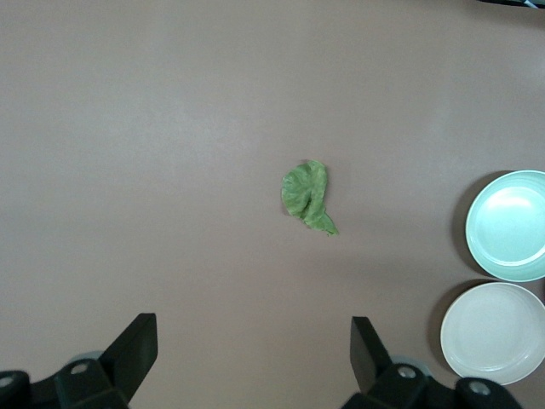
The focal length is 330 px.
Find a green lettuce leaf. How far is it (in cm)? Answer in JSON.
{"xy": [305, 182], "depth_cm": 59.5}
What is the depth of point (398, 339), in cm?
63.0
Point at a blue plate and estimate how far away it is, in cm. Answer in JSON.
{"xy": [506, 216], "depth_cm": 59.3}
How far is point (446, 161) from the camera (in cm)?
59.4
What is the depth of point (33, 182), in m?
0.62
